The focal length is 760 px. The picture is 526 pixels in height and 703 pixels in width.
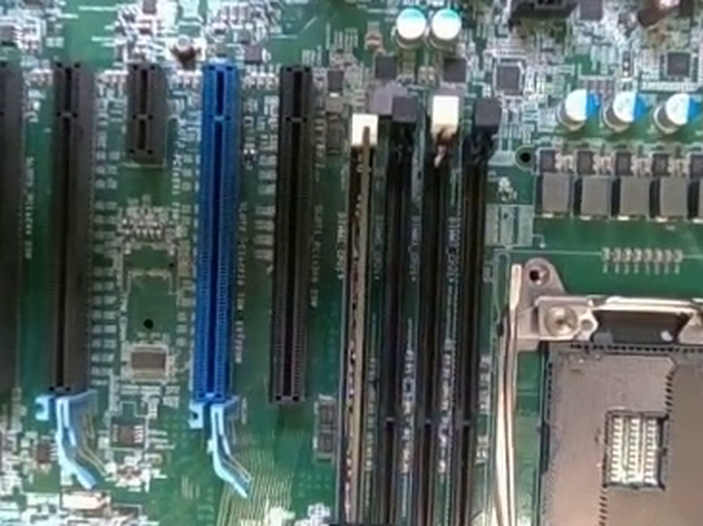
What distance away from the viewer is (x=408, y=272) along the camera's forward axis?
209 mm

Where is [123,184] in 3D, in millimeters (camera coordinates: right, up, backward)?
(-64, 22, -211)

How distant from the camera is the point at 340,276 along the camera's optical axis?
210mm

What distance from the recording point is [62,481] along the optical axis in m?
0.204

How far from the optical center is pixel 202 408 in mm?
193

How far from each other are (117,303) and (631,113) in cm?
14.8

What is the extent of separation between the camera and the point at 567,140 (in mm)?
214

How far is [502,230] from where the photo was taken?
0.212 meters

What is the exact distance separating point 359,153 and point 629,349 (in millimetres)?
90

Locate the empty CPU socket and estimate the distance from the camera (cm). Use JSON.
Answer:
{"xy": [636, 421], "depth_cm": 20.8}

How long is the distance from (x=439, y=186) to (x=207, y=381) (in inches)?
3.21

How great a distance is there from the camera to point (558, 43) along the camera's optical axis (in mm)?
216

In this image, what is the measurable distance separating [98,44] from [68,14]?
1.2 cm

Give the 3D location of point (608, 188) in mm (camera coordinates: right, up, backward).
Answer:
(69, 20, -211)

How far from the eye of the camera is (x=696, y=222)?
21.4 cm
